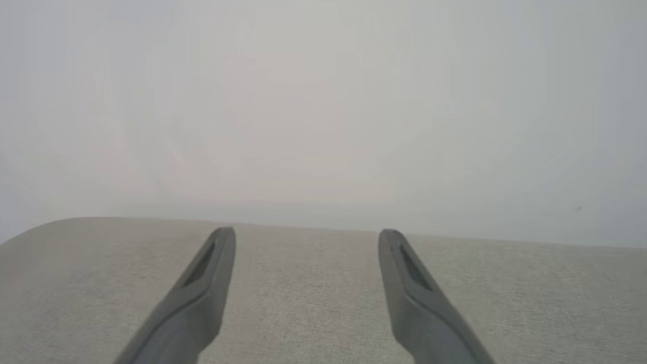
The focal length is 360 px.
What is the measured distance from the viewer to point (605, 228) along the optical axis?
20.41 inches

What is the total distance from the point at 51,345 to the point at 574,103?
0.62m

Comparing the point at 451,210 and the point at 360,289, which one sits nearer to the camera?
the point at 360,289

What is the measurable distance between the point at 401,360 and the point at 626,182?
0.42 m

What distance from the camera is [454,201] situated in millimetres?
556

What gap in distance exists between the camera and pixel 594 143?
47.5cm

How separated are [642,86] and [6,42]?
963 mm

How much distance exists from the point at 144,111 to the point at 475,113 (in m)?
0.52

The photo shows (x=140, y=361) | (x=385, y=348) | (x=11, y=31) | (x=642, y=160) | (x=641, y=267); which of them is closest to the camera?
(x=140, y=361)

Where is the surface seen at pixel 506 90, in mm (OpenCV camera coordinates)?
(230, -116, 473)

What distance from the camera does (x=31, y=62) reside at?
613 millimetres

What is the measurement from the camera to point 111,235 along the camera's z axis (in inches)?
19.39

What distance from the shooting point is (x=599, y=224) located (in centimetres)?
51.8

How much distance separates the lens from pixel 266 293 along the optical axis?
13.44 inches

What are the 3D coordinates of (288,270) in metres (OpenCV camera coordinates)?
(-0.035, 0.089, 0.369)

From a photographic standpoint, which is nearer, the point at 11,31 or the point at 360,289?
the point at 360,289

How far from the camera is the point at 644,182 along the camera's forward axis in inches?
18.94

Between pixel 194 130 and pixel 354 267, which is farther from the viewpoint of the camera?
pixel 194 130

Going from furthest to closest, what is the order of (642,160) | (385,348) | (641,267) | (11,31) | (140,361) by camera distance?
(11,31), (642,160), (641,267), (385,348), (140,361)

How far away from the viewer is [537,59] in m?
0.45

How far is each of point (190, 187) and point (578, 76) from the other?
602 mm

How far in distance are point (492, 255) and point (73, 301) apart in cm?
42.9

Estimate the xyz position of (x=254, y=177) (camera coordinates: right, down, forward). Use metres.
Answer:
(-0.118, -0.007, 0.618)
